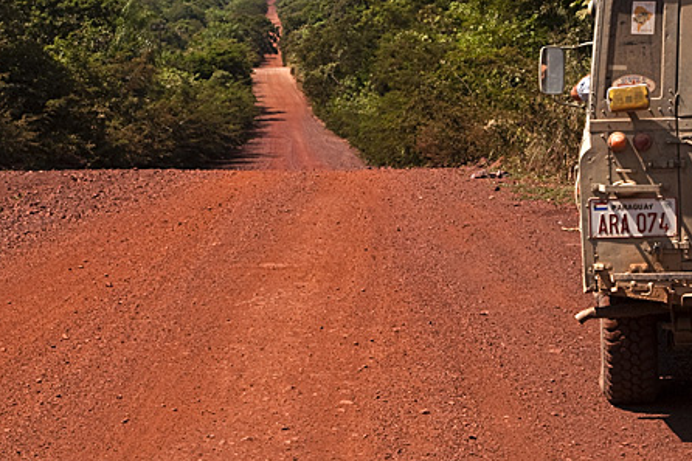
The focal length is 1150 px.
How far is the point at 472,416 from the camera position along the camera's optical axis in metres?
6.25

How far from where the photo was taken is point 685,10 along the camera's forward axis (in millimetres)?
5821

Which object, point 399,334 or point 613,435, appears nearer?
point 613,435

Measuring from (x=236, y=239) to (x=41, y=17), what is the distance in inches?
1062

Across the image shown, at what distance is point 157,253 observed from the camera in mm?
10996

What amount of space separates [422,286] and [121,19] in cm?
3443

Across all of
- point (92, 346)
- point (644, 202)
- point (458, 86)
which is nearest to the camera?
point (644, 202)

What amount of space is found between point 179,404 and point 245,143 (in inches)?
1645

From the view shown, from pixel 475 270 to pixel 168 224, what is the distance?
4.03m

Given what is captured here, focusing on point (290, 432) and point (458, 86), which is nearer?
point (290, 432)

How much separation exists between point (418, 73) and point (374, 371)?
882 inches

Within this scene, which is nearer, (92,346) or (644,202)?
(644,202)

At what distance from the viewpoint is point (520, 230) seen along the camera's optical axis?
480 inches

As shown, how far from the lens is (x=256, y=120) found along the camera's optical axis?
60835 mm

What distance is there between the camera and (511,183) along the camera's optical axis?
16243 millimetres

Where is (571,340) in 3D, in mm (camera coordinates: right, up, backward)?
(1521, -740, -7872)

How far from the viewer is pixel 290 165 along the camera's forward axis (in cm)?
3678

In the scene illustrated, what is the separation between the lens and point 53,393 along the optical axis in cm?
669

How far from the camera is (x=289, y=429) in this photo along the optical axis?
6025 millimetres

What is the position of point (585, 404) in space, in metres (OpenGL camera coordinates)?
(1.33, -0.96, -6.52)

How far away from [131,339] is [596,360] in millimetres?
3094

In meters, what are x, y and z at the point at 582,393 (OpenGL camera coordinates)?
(1.36, -0.93, -6.72)

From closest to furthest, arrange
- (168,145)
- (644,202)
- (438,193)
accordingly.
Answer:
(644,202) < (438,193) < (168,145)
